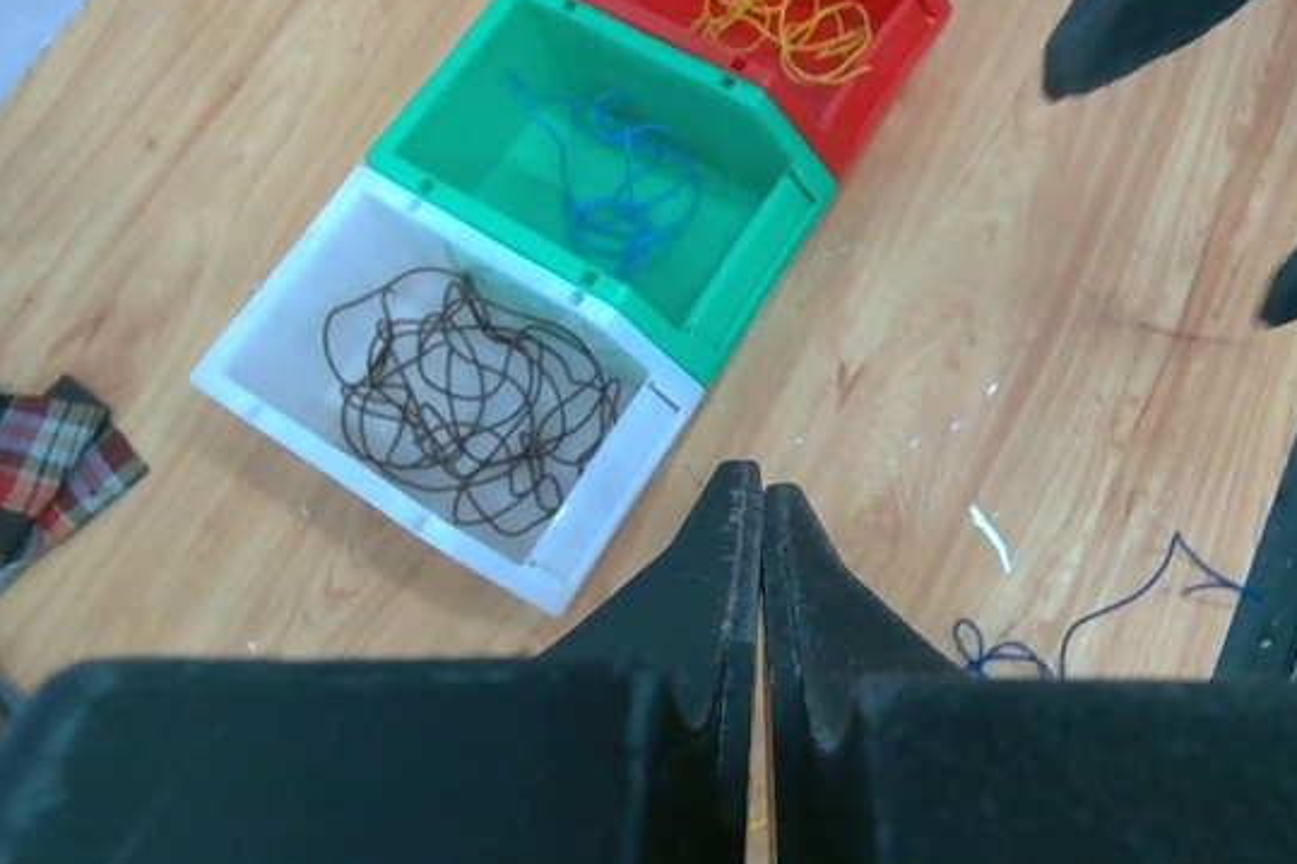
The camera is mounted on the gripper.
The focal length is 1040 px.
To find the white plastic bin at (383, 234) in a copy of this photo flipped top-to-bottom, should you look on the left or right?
left
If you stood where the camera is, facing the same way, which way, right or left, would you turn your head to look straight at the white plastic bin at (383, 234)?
left
